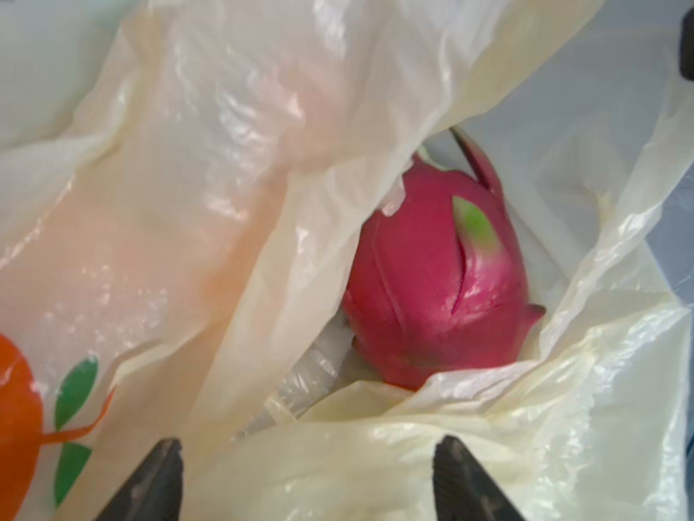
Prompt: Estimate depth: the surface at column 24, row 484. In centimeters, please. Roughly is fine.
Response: The surface at column 24, row 484 sits about 10 cm away.

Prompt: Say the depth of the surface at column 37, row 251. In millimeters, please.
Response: 102 mm.

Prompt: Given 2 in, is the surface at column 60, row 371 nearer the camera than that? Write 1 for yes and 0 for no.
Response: 0

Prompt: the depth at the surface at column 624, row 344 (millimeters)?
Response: Approximately 167 mm.

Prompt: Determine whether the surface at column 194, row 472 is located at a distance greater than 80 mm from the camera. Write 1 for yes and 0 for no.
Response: 1

